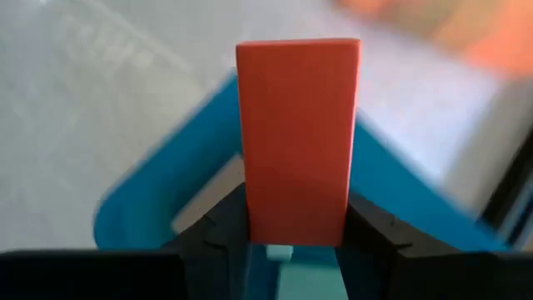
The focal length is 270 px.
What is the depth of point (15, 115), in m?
0.20
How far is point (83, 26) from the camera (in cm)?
21.1
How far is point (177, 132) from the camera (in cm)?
13.3
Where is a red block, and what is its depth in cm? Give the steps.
Pixel: (297, 137)
Edge pixels: (242, 142), (352, 142)
Apparent size = 352 − 242 = 110 px
Physical size ≈ 3.0 cm
Distance from the camera = focal length × physical size / apparent size = 270 × 3.0 / 110 = 7.4 cm
